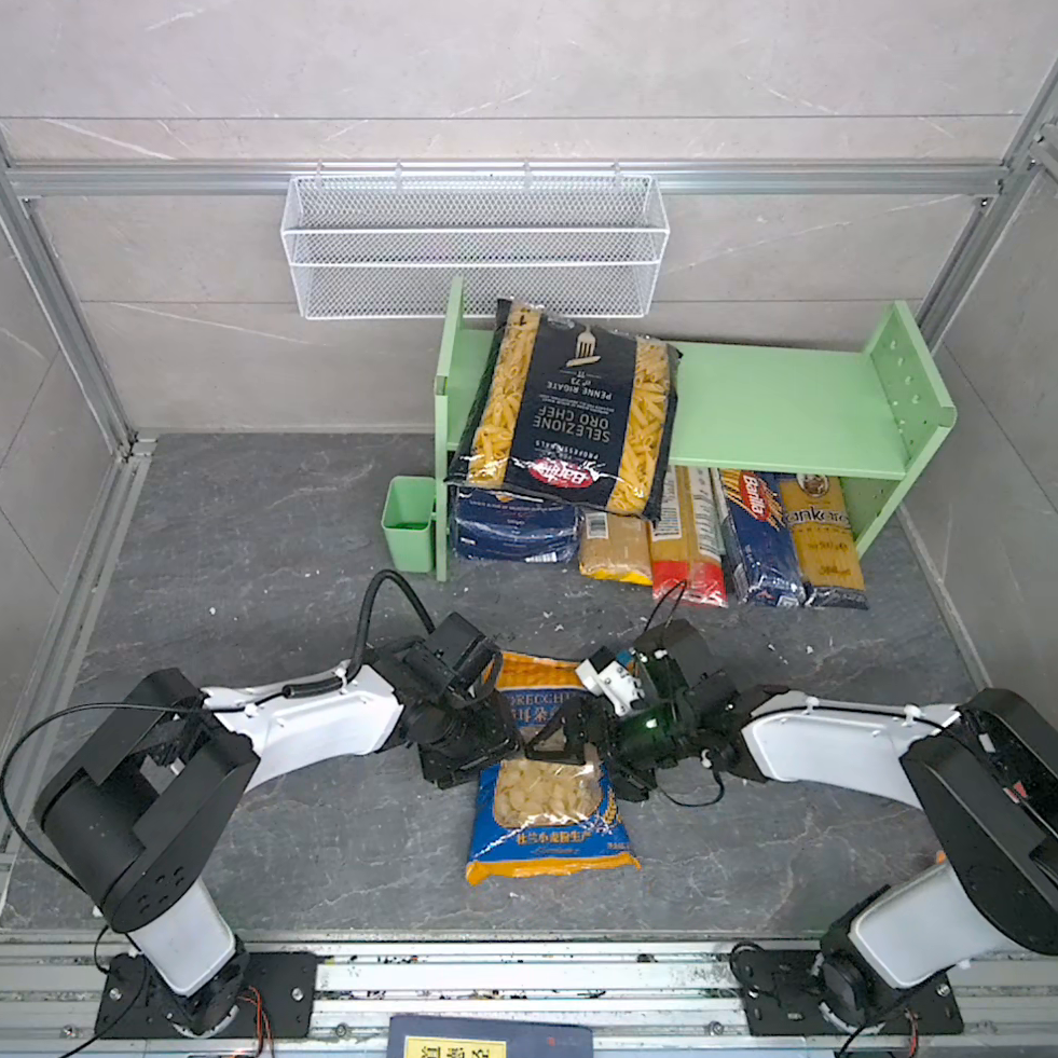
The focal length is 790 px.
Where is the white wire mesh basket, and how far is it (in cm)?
(371, 262), 89.7 cm
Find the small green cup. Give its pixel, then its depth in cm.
(408, 510), 108.9 cm
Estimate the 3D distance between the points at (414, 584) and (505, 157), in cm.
54.1
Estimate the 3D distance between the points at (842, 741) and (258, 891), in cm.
59.3
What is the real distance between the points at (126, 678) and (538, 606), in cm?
52.5
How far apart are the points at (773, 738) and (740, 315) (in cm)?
66.6
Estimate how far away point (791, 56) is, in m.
0.844
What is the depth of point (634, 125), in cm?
90.2
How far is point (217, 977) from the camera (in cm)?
64.4
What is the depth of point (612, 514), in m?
0.797
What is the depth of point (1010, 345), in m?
0.983
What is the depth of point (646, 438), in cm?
79.5
